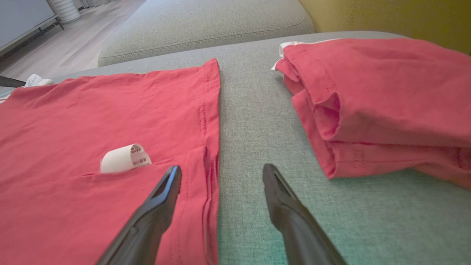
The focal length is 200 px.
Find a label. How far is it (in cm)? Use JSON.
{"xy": [125, 158], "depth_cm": 14.1}
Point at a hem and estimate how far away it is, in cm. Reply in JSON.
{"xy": [210, 127], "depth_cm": 16.3}
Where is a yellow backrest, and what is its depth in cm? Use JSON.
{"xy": [385, 12], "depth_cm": 34.0}
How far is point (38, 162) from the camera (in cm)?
17.0
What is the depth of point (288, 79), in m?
0.182
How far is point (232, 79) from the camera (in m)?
0.218
